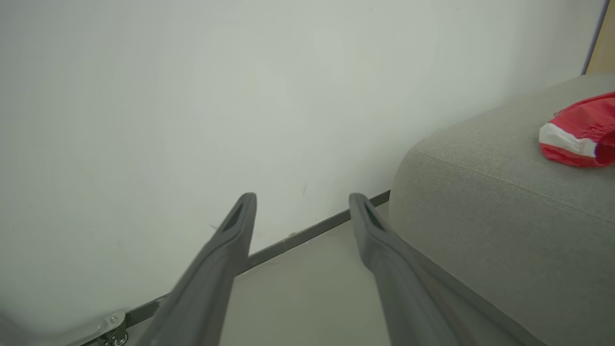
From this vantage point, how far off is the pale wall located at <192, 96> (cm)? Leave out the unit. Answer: 49.3
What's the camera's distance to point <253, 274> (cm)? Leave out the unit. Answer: 69.5
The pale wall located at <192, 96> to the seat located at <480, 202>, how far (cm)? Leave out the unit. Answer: 58.1
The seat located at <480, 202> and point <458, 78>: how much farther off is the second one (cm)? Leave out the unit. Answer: 45.5
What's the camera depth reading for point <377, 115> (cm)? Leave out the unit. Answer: 73.6
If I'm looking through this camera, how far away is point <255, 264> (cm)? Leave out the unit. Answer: 71.8
